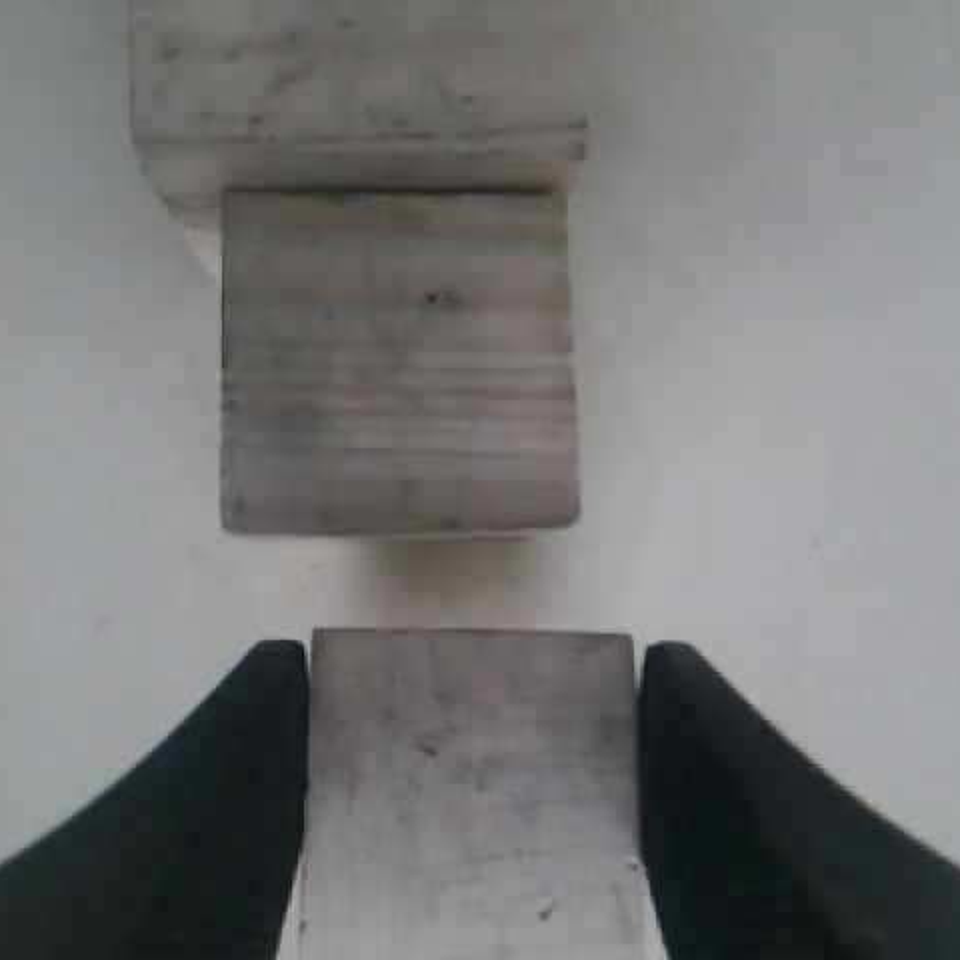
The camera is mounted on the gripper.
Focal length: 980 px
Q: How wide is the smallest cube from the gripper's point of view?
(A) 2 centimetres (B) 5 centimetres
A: (B) 5 centimetres
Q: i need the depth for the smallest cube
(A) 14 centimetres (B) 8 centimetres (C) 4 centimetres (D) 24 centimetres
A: (A) 14 centimetres
